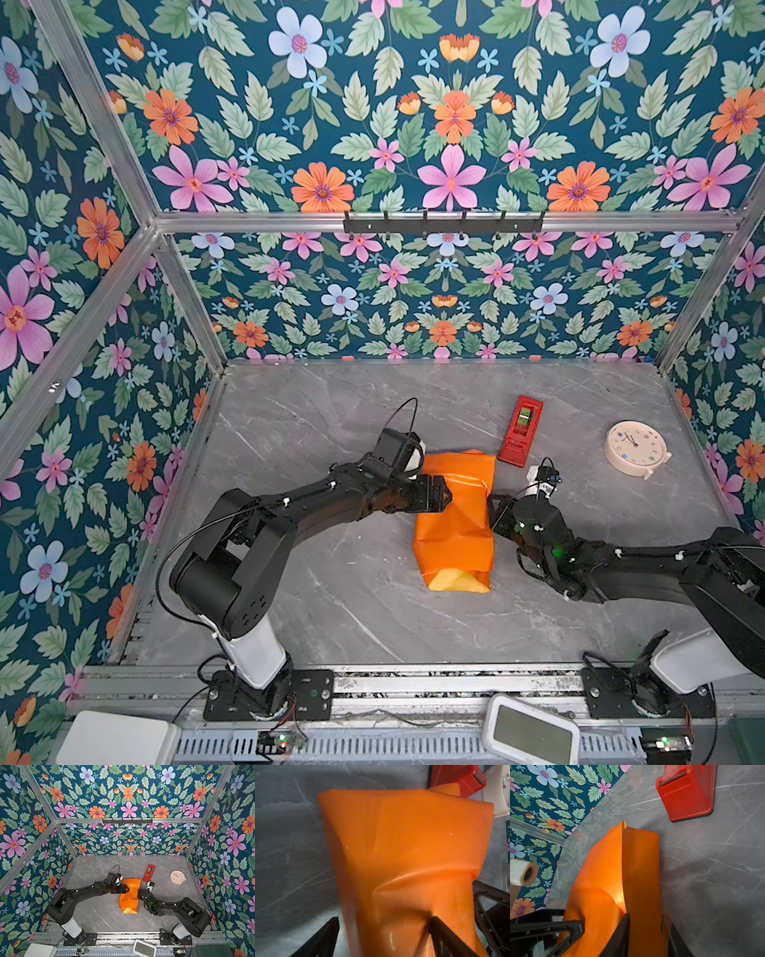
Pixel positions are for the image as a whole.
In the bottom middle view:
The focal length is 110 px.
**Along the camera's depth axis, how much farther is the cream round clock at [499, 790] than the point at [286, 916]? (in millimeters) Format: JSON**
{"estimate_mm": 176}

**Along the camera's depth axis, how much farther is the point at [504, 906] than the point at [349, 805]? (in millimeters) Format: JSON**
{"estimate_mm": 60}

**Along the camera's depth axis, how much farther is the point at [325, 835] than the point at [369, 896]? (in millimeters) Format: JSON**
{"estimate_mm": 41}

**Camera-to-point at [320, 824] range? (in millimeters) Format: JSON**
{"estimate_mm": 106}

**So how far is the cream round clock at [499, 790] from the point at [504, 906]? (in millimeters) Format: JSON**
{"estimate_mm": 313}

